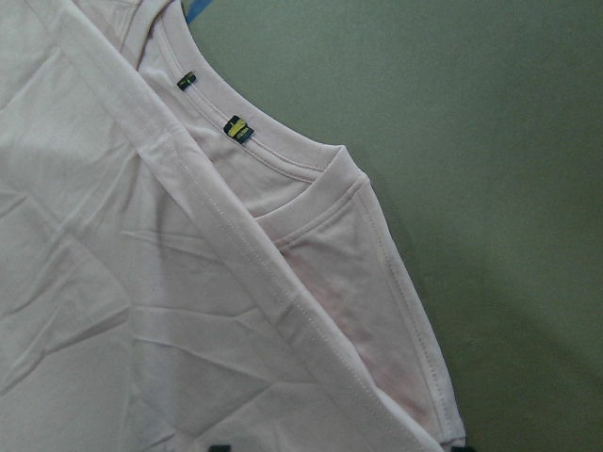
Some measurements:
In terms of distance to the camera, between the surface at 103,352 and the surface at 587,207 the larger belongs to the surface at 103,352.
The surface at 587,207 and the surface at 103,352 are 27.3 centimeters apart.
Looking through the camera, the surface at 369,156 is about 23.5 centimeters away.
